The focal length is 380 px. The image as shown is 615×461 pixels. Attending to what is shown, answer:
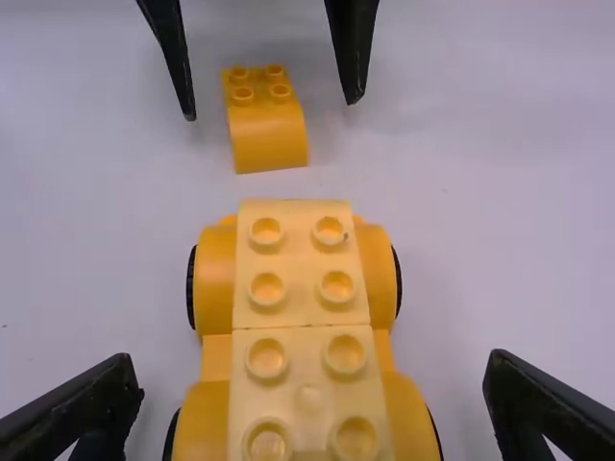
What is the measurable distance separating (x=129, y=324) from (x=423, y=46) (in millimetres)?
237

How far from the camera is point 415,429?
0.08 m

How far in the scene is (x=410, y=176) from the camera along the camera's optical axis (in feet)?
0.57

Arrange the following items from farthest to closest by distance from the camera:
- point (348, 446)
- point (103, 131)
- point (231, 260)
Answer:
1. point (103, 131)
2. point (231, 260)
3. point (348, 446)

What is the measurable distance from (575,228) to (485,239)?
0.04m

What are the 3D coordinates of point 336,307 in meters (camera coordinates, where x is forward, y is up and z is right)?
(0.087, -0.017, 0.006)

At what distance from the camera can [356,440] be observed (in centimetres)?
7.1

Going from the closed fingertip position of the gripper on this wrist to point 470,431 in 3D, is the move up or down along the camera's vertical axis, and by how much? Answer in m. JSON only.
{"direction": "down", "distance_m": 0.023}

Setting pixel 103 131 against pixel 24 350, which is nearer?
pixel 24 350

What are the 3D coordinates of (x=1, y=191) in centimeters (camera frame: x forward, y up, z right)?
(15.2, 1.8, -12.6)

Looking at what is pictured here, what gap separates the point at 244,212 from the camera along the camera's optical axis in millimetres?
103

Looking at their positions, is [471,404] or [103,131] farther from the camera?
[103,131]

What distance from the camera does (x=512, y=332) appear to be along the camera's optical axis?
13.0cm

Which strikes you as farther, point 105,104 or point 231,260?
point 105,104

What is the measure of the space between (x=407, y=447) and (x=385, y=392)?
1.1 cm

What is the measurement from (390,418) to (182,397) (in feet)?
0.21

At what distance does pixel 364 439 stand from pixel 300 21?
26.1 centimetres

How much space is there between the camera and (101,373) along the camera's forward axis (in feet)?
0.26

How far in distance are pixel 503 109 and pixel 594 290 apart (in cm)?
11.4

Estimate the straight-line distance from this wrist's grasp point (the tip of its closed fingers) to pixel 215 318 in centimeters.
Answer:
2.8

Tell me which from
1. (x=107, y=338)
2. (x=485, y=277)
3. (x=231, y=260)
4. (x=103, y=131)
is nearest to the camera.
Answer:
(x=231, y=260)

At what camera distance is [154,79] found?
0.20 meters

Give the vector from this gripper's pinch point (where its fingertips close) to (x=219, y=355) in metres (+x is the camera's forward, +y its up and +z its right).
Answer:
(0.001, 0.004, -0.023)

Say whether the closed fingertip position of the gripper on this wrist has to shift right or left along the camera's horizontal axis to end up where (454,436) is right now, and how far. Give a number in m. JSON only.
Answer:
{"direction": "right", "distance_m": 0.042}

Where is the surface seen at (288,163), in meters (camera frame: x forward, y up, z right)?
(0.168, 0.032, -0.009)

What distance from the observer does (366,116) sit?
0.20 m

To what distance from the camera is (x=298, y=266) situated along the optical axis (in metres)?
0.09
